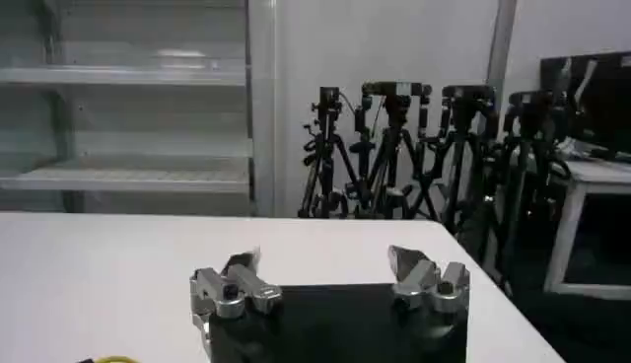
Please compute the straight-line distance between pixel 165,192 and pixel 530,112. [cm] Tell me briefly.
The distance separating pixel 165,192 and pixel 530,112 is roughly 157 cm.
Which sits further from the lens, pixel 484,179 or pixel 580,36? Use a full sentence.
Seen from the camera, of pixel 580,36 and pixel 484,179 the further one is pixel 580,36.
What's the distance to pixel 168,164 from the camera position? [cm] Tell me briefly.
In camera coordinates, pixel 168,164 has a depth of 135 cm.
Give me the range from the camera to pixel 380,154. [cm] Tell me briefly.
The camera depth at pixel 380,154 is 126 cm.
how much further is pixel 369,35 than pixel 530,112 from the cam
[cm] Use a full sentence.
The depth of pixel 369,35 exceeds that of pixel 530,112 by 31 cm.
